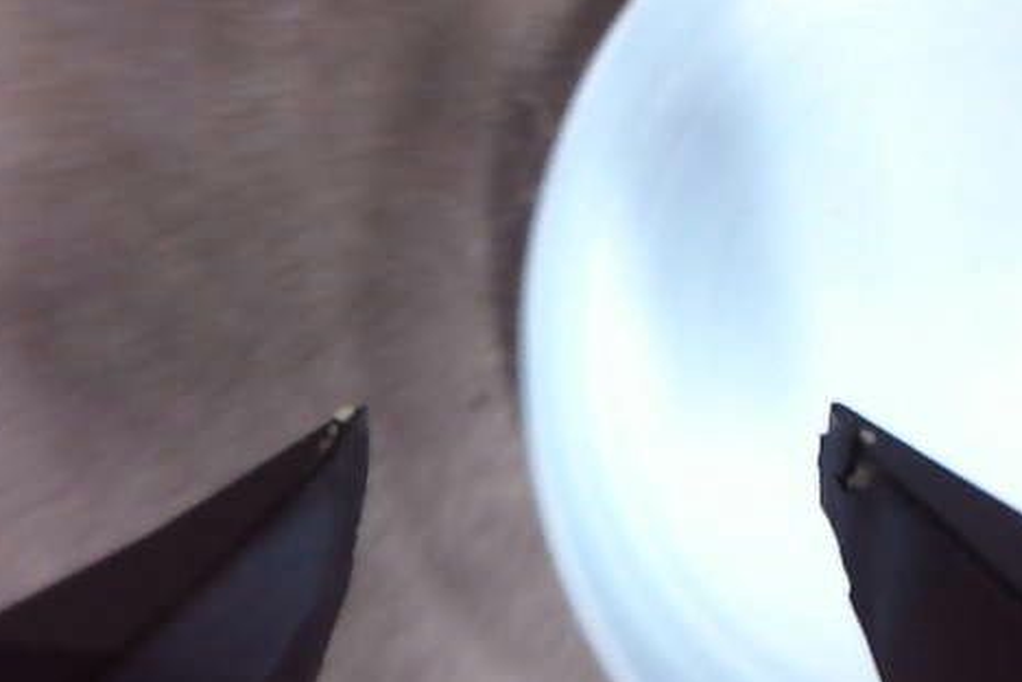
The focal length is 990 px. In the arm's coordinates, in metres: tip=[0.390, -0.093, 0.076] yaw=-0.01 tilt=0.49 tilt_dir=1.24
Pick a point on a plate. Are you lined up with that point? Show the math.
Plate: pixel (916, 151)
Spot straight below the gripper: (552, 415)
Gap right in the image ≈ 0.077 m
Gap up in the image ≈ 0.052 m
Image right, in the arm's axes = (cos(yaw), sin(yaw)) = (cos(-0.01), sin(-0.01)) = (1.000, -0.010)
Image up, in the arm's axes = (-sin(yaw), cos(yaw)) = (0.010, 1.000)
Move = gap right × image right + gap up × image up = 0.077 × (1.000, -0.010) + 0.052 × (0.010, 1.000) = (0.078, 0.051) m
New position = tip + move = (0.390, -0.093) + (0.078, 0.051) = (0.468, -0.042) m
Length of the move = √(0.078² + 0.051²) = 0.093 m
Lined up (within 0.02 m)? 0.093 ≥ 0.02, so no
